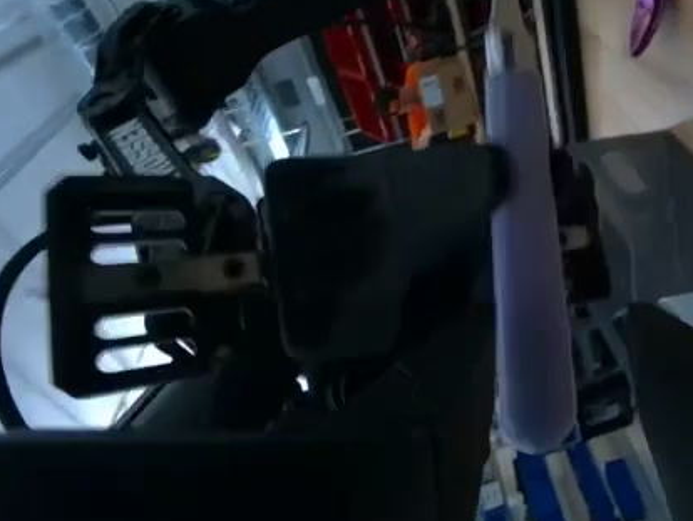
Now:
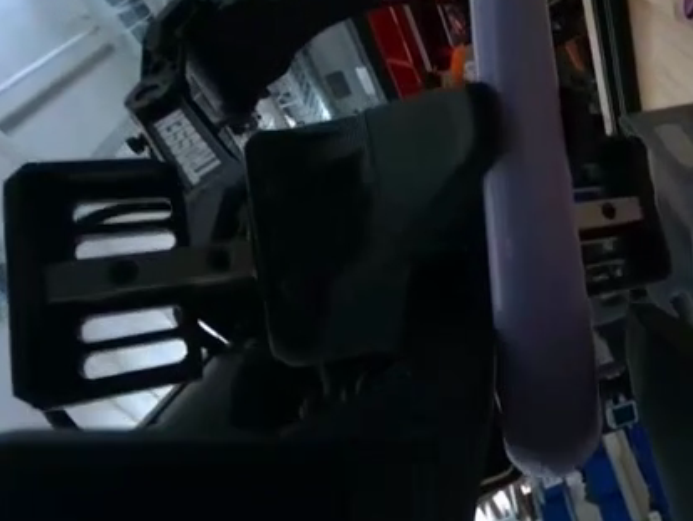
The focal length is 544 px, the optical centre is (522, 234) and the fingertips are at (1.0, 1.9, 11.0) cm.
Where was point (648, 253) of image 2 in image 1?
[592, 275]
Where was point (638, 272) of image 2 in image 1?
[583, 291]
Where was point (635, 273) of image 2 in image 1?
[580, 292]
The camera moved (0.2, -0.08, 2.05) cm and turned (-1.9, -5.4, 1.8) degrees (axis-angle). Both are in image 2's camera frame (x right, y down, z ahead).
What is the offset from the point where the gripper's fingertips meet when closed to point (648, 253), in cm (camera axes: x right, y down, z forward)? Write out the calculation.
Same point in image 1: (592, 275)
Lens distortion: small
With the camera's turn undone = (592, 275) rotated by (1.9, 5.4, -1.8) degrees = (646, 254)
Disparity in x = 646 - 648 = -2 px, too small to triangulate
Estimated depth: about 18.5 cm
Right of the camera = (x - centre x) * depth / focal length = (648 - 522) * 18.5 / 544 = 4.3 cm
Down from the camera = (y - centre y) * depth / focal length = (253 - 234) * 18.5 / 544 = 0.6 cm
From the fingertips = (right, down, depth) - fingertips = (4.3, 0.6, 18.5) - (1.0, 1.9, 11.0) = (3.3, -1.3, 7.5) cm
Between the fingers? no
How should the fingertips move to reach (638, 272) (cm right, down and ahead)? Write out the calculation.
Same point in image 1: (583, 291)
Lens distortion: small
With the camera's turn undone = (583, 291) rotated by (1.9, 5.4, -1.8) degrees = (637, 271)
Disparity in x = 637 - 638 = -1 px, too small to triangulate
Estimated depth: about 17.9 cm
Right of the camera = (x - centre x) * depth / focal length = (638 - 522) * 17.9 / 544 = 3.8 cm
Down from the camera = (y - centre y) * depth / focal length = (272 - 234) * 17.9 / 544 = 1.3 cm
From the fingertips = (right, down, depth) - fingertips = (3.8, 1.3, 17.9) - (1.0, 1.9, 11.0) = (2.8, -0.6, 6.9) cm
Between the fingers? no
